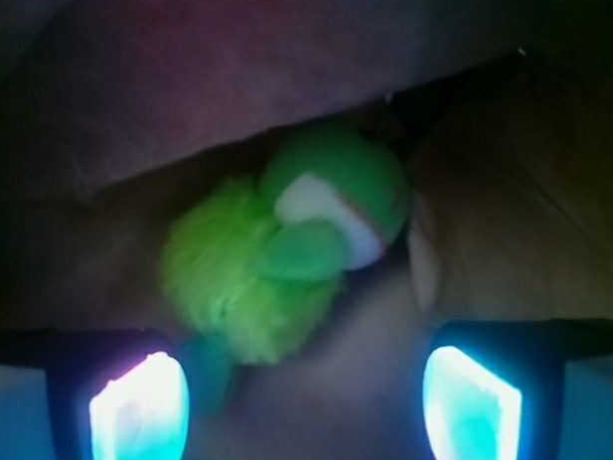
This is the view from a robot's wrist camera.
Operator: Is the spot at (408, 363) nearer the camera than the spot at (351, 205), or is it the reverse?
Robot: the spot at (351, 205)
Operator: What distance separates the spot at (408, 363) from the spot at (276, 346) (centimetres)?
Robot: roughly 4.0 cm
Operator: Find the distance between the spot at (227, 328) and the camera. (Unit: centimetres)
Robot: roughly 6.4 cm
